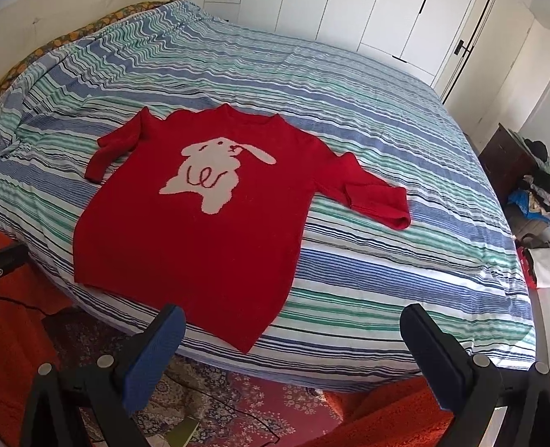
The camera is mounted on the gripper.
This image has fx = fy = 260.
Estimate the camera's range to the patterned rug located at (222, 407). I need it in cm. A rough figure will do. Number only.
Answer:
57
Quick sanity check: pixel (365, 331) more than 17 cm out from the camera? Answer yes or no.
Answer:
Yes.
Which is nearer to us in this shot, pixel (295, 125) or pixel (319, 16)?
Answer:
pixel (295, 125)
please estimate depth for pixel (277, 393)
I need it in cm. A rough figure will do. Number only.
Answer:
61
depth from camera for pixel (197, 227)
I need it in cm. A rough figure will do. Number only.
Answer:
35
